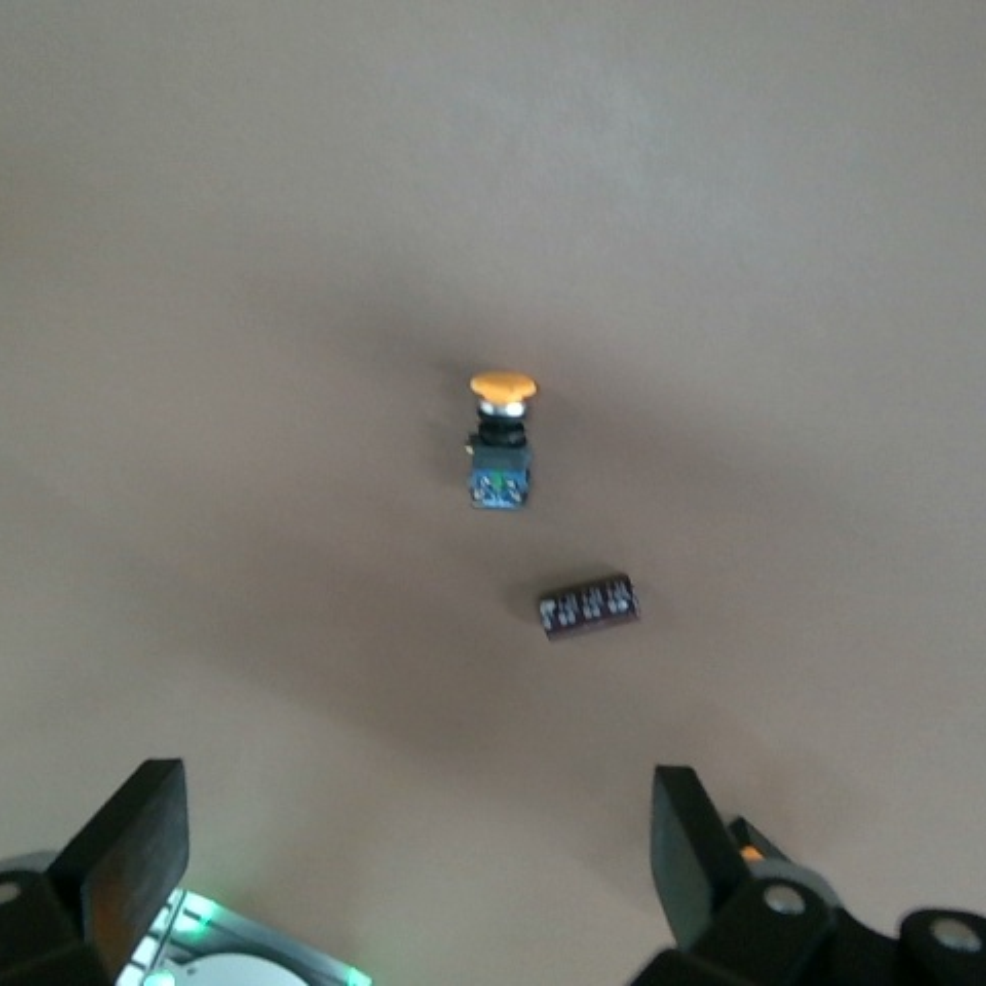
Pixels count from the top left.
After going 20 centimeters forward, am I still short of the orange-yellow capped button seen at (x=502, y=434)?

yes

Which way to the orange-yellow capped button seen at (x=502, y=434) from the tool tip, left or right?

It's right for the orange-yellow capped button seen at (x=502, y=434).

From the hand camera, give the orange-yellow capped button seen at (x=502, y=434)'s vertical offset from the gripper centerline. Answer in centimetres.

Approximately 6.0 centimeters up.

